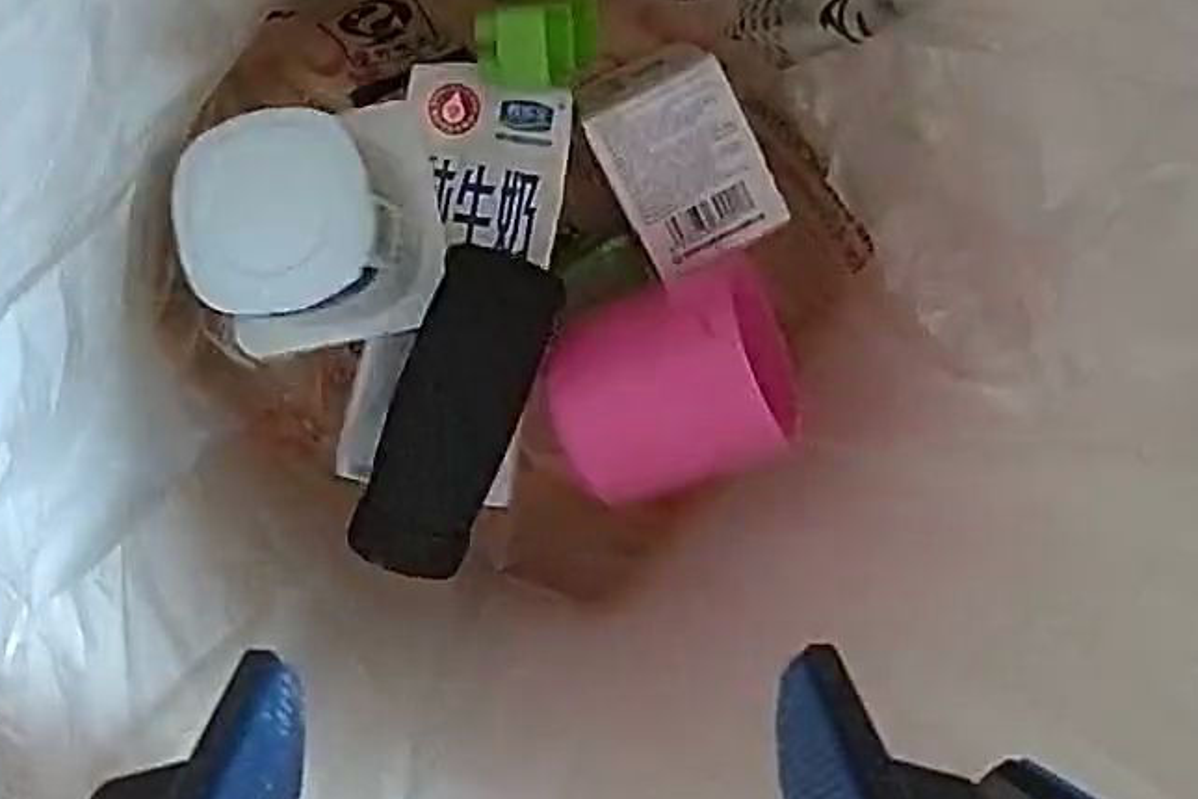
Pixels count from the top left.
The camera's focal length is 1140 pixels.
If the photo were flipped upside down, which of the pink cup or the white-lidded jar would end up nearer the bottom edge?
the white-lidded jar

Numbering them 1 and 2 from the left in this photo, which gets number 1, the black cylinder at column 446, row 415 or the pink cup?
the black cylinder

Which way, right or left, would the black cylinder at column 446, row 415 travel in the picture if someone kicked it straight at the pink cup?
right

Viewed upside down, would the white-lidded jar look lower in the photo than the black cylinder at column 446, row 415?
yes

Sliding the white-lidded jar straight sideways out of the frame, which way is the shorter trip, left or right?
left

